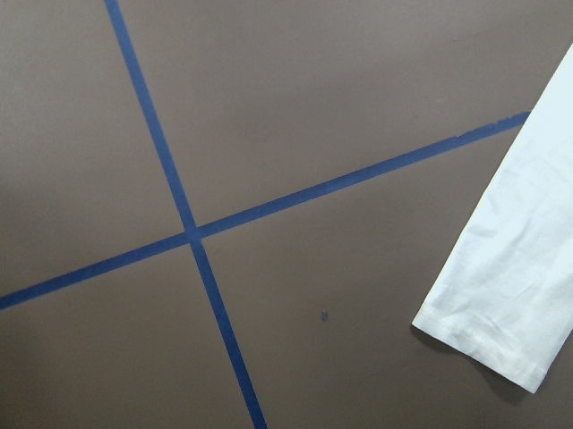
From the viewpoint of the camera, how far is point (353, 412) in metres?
0.340

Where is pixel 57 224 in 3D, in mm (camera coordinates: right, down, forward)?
(-184, 6, 334)

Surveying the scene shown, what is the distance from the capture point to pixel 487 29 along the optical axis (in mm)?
345

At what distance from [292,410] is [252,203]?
17.2cm

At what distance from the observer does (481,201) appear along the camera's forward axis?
0.344 m

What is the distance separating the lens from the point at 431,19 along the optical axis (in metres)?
0.343

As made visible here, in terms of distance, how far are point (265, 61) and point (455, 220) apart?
0.667 feet

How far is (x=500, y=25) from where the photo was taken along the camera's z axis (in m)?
0.345

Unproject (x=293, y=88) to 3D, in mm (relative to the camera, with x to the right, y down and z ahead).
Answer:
(5, -105, 340)

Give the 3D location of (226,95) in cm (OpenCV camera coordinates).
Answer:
(-4.9, -9.9, 33.9)

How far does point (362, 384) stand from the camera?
1.116 feet

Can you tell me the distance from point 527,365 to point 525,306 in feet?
0.158

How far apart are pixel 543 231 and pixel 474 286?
0.245 ft

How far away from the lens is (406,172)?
0.342 m

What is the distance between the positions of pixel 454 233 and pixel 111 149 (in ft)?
0.943

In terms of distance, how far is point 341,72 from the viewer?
34.1cm

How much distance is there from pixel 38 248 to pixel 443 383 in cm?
34.7

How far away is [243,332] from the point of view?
338 mm
